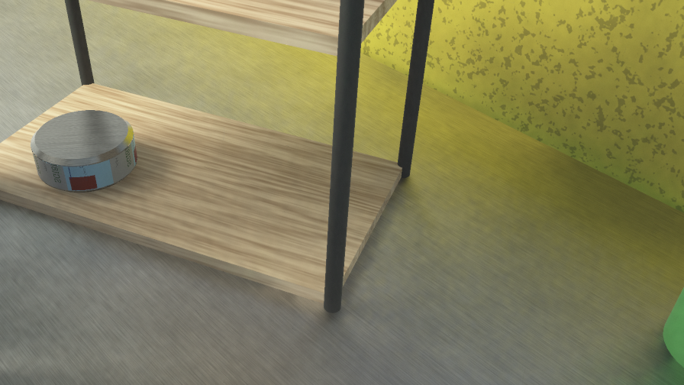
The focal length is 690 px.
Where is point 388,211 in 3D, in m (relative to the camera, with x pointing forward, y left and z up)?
(0.610, -0.041, -0.017)

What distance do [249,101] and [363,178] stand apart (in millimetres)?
188

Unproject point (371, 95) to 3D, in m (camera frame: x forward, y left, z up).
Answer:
(0.769, -0.033, 0.107)

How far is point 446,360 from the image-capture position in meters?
0.48

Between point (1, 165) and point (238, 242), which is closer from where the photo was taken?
point (238, 242)

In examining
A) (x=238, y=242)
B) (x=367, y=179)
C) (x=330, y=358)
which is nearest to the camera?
(x=330, y=358)

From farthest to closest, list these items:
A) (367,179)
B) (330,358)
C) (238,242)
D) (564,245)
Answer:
(367,179) > (564,245) > (238,242) > (330,358)

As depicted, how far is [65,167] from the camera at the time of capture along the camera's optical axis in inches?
22.42

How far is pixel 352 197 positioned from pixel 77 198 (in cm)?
23.3

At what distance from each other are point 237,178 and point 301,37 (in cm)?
24.5

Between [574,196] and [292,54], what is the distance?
378 mm

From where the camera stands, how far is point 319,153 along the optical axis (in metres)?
0.66

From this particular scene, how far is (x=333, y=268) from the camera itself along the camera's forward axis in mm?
486

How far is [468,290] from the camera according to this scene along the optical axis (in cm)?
54.0

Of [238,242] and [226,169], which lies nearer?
[238,242]

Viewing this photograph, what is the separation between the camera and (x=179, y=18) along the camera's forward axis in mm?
419

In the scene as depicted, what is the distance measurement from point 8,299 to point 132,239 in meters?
0.10

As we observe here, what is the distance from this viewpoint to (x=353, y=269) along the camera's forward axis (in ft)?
1.81

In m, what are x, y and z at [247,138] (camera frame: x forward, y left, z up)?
(0.669, 0.091, 0.052)

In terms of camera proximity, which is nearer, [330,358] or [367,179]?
[330,358]

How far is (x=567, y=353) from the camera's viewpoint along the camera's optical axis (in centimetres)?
49.6

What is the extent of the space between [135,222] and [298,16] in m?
0.25

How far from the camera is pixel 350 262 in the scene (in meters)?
0.54
